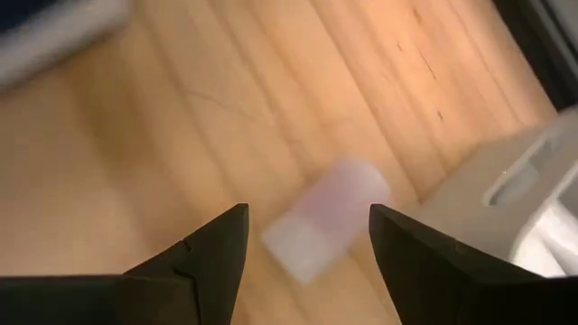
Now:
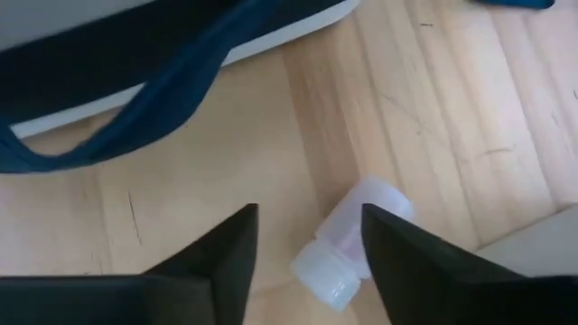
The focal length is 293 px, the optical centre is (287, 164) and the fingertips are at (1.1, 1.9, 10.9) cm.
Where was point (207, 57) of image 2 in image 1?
out of view
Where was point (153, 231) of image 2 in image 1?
out of view
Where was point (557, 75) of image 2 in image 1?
[378, 29]
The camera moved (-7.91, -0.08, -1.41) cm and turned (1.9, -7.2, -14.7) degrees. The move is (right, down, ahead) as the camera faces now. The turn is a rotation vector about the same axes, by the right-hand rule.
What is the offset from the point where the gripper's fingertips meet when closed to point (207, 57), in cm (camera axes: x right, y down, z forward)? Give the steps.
In image 1: out of view, so can't triangulate
Estimated depth ≈ 14.9 cm
Right of the camera = (x - centre x) * depth / focal length = (207 - 287) * 14.9 / 293 = -4.1 cm
Down from the camera = (y - centre y) * depth / focal length = (57 - 164) * 14.9 / 293 = -5.4 cm
From the fingertips = (right, down, depth) - fingertips = (-4.1, -5.4, 14.9) - (1.1, 1.9, 10.9) = (-5.2, -7.3, 4.0) cm
Is that point where the fingertips would close? no
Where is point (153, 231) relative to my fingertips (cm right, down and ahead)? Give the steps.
In image 1: out of view, so can't triangulate
Estimated depth ≈ 15.1 cm
Right of the camera = (x - centre x) * depth / focal length = (153 - 287) * 15.1 / 293 = -6.9 cm
Down from the camera = (y - centre y) * depth / focal length = (231 - 164) * 15.1 / 293 = 3.5 cm
From the fingertips = (right, down, depth) - fingertips = (-6.9, 3.5, 15.1) - (1.1, 1.9, 10.9) = (-8.0, 1.6, 4.2) cm
Is that point where the fingertips would close? no
